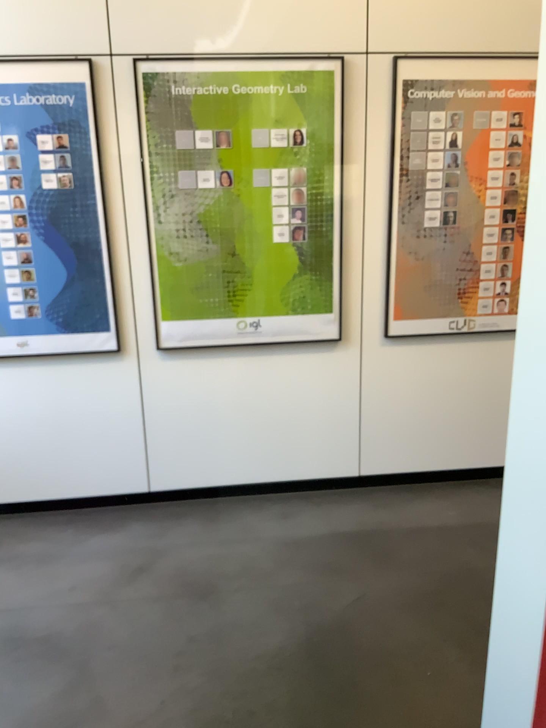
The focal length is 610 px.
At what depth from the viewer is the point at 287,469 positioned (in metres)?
3.23

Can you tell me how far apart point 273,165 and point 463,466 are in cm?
190

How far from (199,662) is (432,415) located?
1759 mm

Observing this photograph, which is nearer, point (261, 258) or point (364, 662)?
point (364, 662)

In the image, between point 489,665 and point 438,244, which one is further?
point 438,244

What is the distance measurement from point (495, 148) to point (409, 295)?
0.79 metres

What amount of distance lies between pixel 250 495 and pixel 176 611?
885mm

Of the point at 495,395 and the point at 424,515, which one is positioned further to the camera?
the point at 495,395

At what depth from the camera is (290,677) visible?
81.7 inches

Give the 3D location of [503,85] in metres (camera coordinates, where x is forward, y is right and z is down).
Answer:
(2.82, 1.06, -1.24)

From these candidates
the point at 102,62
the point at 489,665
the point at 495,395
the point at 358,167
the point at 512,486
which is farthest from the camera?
the point at 495,395

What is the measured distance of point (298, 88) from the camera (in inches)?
108

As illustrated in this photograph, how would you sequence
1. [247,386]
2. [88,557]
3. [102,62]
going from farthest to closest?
[247,386], [102,62], [88,557]

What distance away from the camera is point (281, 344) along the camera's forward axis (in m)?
3.01

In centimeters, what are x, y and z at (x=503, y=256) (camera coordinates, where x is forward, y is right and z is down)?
(308, 116, -50)

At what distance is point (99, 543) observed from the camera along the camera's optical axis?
872 mm

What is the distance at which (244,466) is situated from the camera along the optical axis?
10.3ft

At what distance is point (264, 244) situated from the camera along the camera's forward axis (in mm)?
2898

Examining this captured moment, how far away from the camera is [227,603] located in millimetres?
2422

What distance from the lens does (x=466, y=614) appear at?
7.69ft

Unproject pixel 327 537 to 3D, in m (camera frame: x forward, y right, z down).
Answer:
(2.88, 0.26, 0.85)

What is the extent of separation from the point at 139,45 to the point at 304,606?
2.42 m

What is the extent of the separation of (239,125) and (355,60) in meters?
0.60
